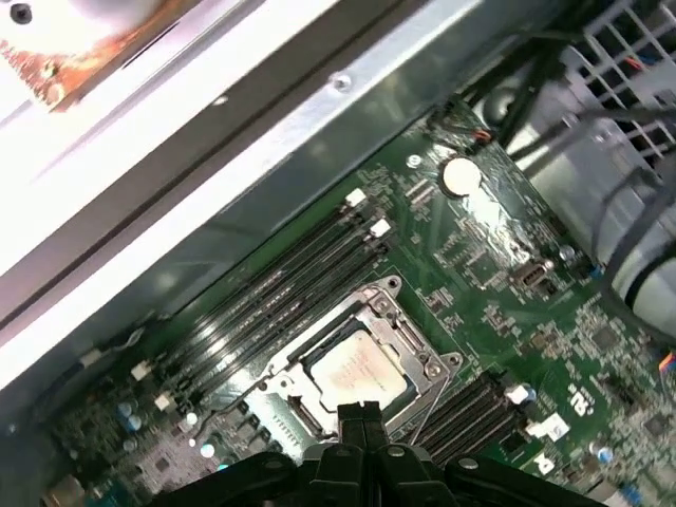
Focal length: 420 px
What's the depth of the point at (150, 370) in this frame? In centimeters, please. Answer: 22.4 centimeters
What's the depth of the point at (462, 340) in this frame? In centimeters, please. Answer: 23.6 centimeters
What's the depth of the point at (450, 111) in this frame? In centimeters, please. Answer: 23.2 centimeters
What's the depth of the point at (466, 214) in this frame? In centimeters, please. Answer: 23.6 centimeters
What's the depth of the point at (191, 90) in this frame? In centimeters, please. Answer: 25.9 centimeters
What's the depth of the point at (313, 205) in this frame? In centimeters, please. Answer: 23.4 centimeters
